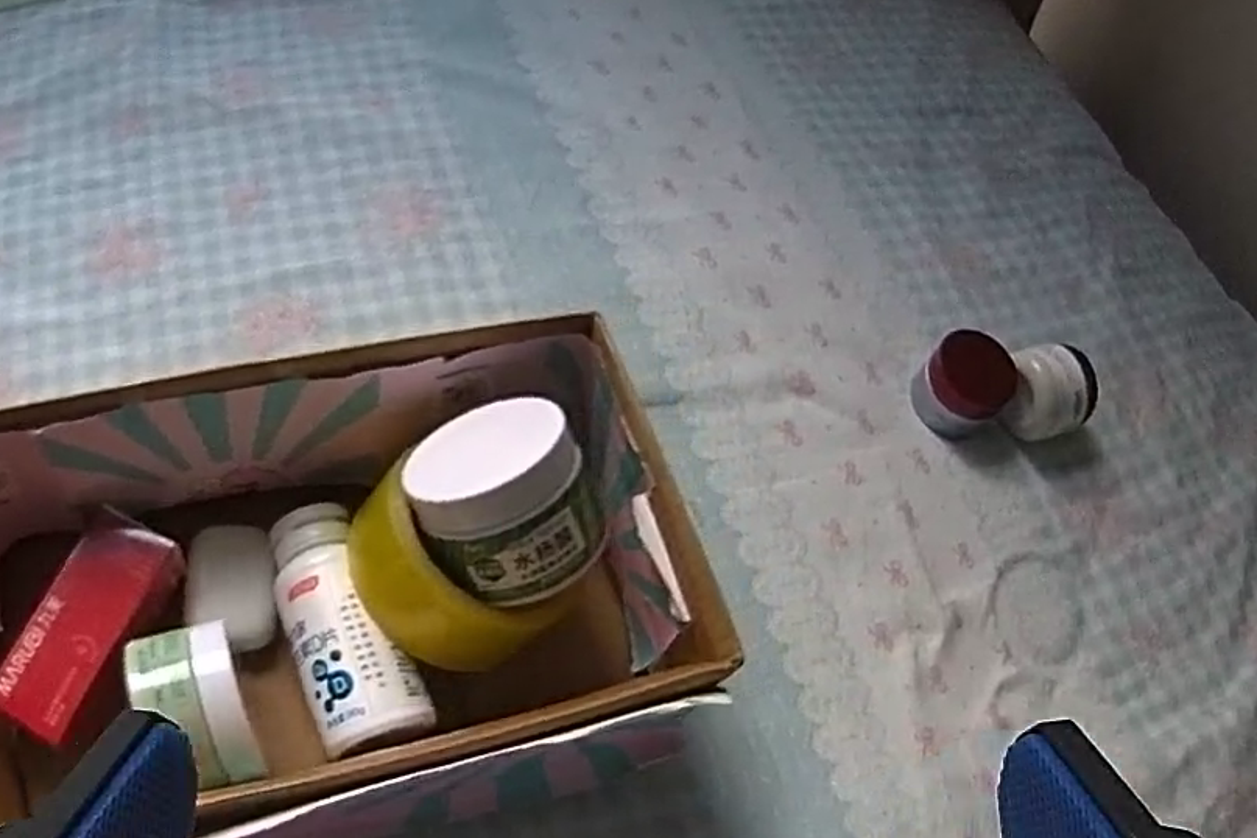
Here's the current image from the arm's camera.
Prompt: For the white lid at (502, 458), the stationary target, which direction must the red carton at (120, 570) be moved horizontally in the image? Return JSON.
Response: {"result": "right"}

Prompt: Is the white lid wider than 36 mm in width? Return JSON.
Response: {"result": true}

